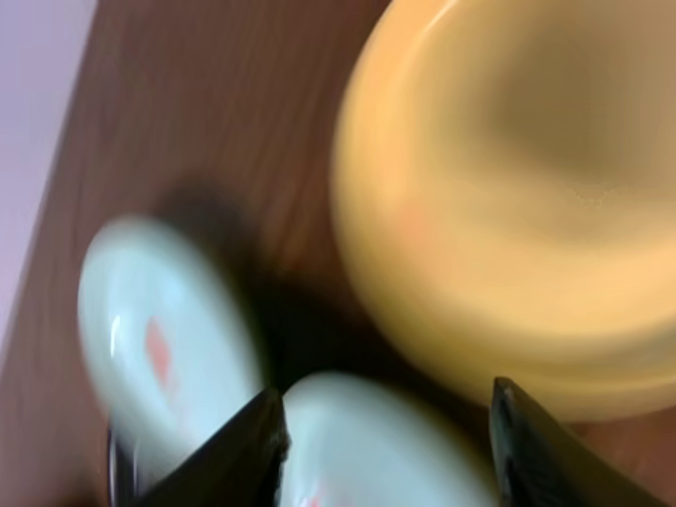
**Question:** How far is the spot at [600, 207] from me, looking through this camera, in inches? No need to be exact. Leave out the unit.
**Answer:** 6

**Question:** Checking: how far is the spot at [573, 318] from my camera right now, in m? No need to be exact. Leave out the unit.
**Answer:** 0.17

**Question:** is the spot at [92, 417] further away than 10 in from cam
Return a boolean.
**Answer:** True

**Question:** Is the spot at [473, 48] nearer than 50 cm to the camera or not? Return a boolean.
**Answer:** True

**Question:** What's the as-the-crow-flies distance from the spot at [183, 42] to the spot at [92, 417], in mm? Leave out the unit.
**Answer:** 369

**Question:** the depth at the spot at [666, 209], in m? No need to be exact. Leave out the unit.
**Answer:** 0.15

